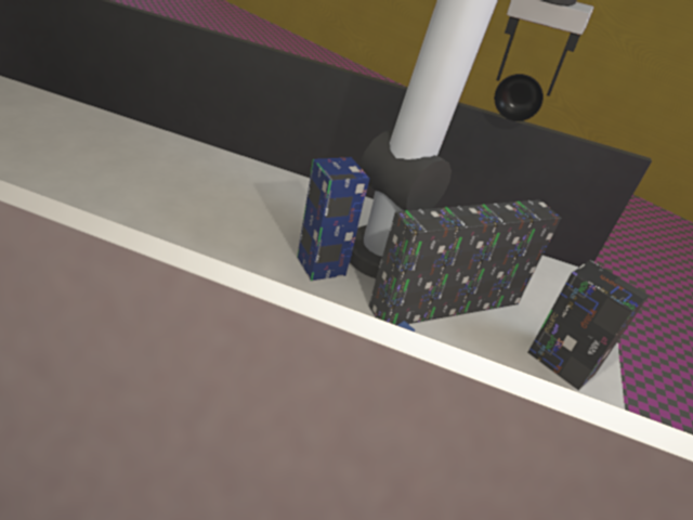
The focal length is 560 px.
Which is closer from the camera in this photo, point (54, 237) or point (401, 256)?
point (54, 237)

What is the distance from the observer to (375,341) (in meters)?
0.342

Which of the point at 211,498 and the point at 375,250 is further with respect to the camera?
the point at 375,250

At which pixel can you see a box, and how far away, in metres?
(459, 260), 0.901 metres

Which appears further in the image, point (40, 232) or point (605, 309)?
point (605, 309)

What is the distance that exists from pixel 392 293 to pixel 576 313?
0.283 metres

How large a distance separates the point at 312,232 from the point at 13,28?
1.233 meters

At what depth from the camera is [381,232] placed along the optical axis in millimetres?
1012

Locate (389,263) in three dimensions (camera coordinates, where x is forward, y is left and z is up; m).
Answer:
(0.889, -0.068, -0.006)

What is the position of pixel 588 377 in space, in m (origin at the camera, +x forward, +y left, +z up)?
(0.895, -0.385, -0.187)

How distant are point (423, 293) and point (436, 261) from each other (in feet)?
0.215

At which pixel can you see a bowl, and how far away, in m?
(519, 98), 1.109 m

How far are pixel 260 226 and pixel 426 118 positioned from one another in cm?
40.0

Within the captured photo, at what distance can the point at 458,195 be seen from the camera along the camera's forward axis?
4.629 ft

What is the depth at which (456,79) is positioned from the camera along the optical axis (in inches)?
33.75

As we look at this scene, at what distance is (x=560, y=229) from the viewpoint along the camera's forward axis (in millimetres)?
1374

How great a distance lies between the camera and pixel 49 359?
472 millimetres

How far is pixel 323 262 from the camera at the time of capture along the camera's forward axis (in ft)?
3.220

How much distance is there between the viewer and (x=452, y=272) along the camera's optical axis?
0.913m
